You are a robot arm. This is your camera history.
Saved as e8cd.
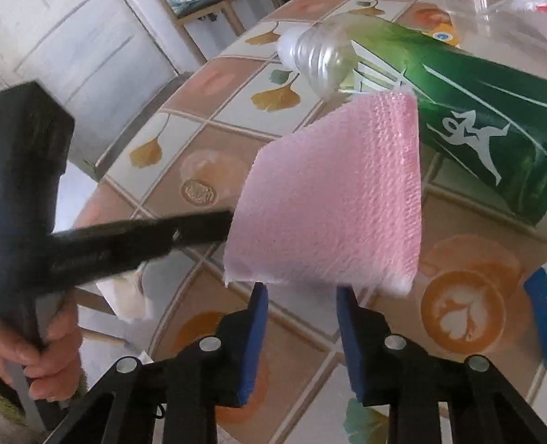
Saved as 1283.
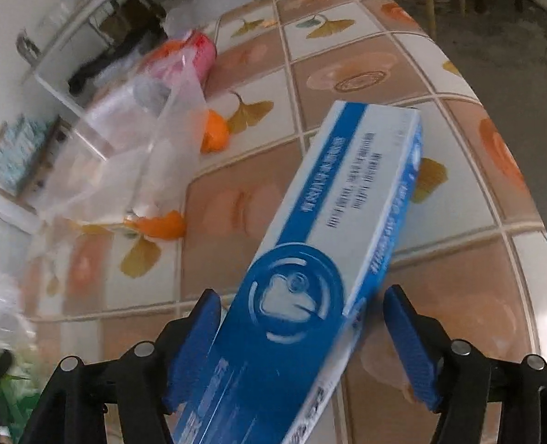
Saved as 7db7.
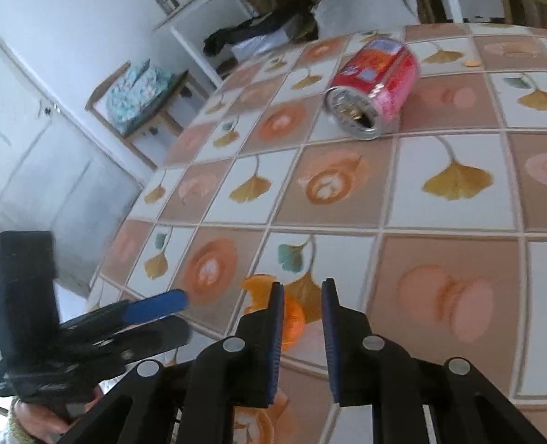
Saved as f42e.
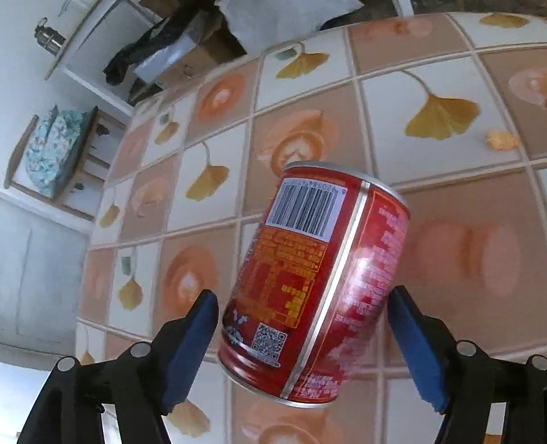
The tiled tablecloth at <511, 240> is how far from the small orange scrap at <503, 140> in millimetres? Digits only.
59
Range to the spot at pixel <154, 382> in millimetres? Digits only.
66
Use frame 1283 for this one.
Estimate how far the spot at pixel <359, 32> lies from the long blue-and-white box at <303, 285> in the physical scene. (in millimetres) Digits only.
236
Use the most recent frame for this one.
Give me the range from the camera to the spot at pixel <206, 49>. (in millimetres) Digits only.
887
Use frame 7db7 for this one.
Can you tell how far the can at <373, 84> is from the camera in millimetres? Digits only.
189
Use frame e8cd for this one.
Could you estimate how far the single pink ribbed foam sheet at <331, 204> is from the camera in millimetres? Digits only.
92
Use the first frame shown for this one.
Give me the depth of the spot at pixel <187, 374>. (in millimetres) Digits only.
66
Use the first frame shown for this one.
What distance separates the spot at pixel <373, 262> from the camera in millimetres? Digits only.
84
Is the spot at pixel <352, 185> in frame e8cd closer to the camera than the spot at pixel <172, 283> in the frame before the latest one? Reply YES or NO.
YES.
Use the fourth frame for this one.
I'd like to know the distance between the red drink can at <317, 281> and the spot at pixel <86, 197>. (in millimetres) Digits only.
1530
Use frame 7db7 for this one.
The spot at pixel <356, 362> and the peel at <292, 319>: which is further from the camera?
peel at <292, 319>
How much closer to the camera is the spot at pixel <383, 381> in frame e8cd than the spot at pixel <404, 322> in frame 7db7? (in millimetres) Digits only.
77
